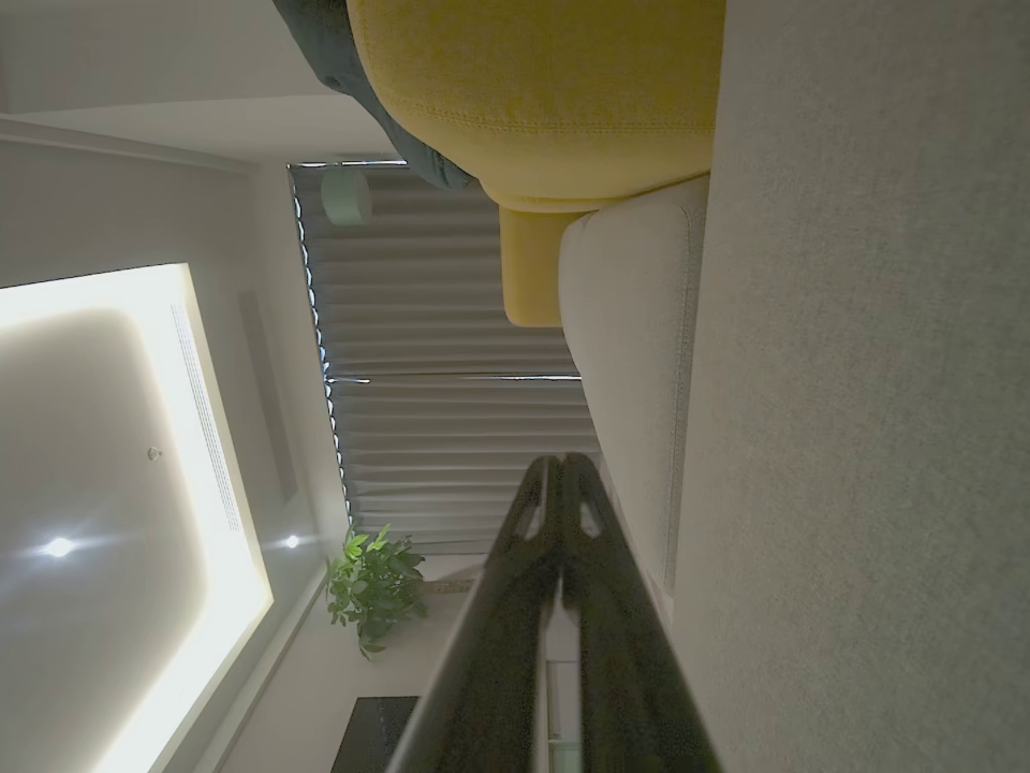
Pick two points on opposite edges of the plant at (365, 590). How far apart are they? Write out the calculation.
Real size: about 70.7 cm
Edge pixels: (333, 617), (412, 553)
Size in the image = sqrt((412 - 333)^2 + (617 - 553)^2) = 102 px
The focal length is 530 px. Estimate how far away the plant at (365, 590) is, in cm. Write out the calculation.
Depth = focal length * real size / size in the image = 530 * 70.7 / 102 = 367.4 cm
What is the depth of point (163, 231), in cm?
264.7
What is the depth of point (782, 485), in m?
0.246
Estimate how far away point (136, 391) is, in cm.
263.5
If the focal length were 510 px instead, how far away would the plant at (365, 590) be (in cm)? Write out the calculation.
Depth = focal length * real size / size in the image = 510 * 70.7 / 102 = 353.5 cm
